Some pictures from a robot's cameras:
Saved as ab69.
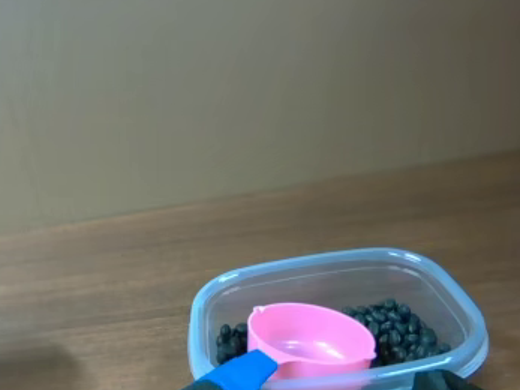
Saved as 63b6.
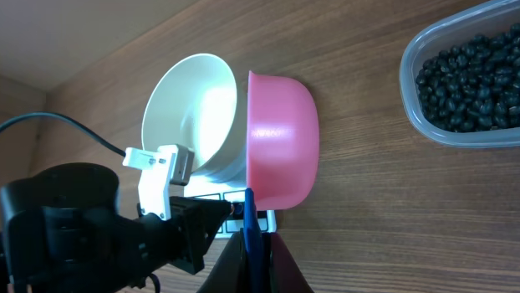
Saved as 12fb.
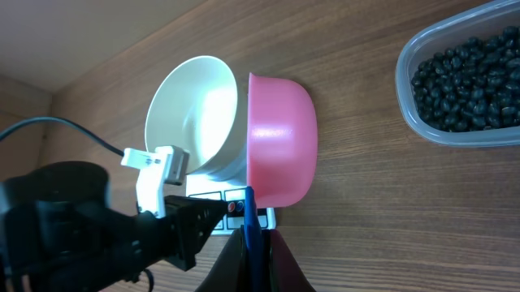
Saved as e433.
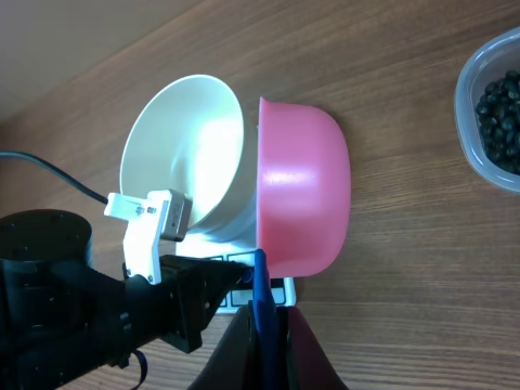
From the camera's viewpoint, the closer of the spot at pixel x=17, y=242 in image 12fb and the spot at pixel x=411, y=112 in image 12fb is the spot at pixel x=17, y=242 in image 12fb.
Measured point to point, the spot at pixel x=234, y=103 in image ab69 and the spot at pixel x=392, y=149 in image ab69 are 8.0 inches apart.
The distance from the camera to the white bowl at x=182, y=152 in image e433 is 16.8 inches.
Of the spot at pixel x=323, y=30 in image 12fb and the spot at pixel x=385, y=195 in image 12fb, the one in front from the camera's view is the spot at pixel x=385, y=195 in image 12fb.
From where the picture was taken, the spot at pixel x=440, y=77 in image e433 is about 12.8 inches away.
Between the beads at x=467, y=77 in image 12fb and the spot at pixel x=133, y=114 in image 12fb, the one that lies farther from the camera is the spot at pixel x=133, y=114 in image 12fb.
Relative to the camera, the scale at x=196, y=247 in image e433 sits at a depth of 16.3 inches.
